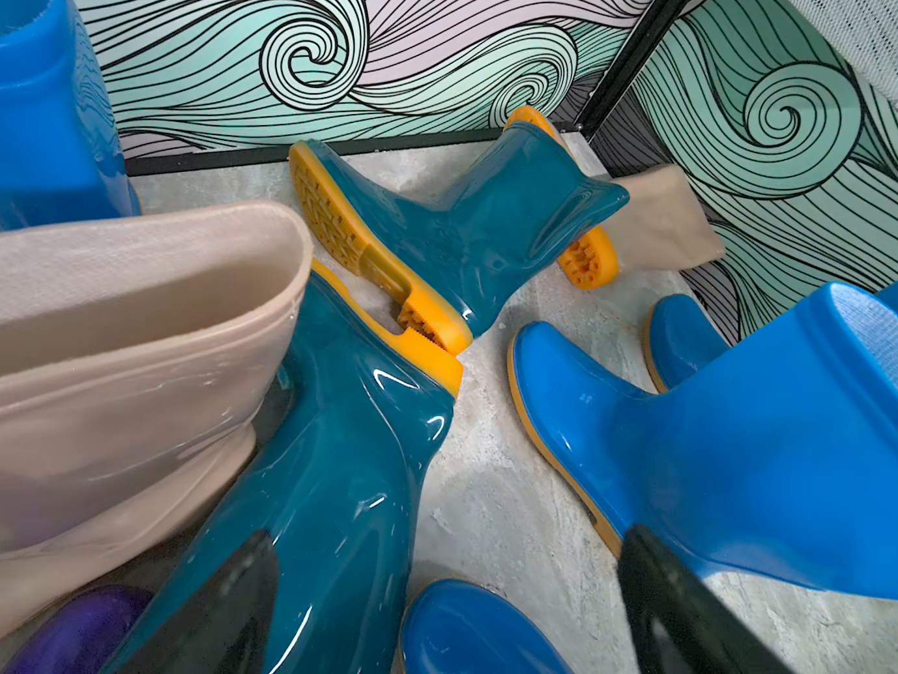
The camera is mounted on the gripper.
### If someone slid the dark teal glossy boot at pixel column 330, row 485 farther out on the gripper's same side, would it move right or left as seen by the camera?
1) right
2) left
2

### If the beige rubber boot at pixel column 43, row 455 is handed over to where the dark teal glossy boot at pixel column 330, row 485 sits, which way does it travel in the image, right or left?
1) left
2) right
2

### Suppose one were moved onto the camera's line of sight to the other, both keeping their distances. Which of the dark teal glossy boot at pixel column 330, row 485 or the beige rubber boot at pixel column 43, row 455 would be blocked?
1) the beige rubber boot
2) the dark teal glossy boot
2

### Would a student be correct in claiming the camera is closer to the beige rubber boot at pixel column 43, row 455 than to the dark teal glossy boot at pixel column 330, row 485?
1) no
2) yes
2

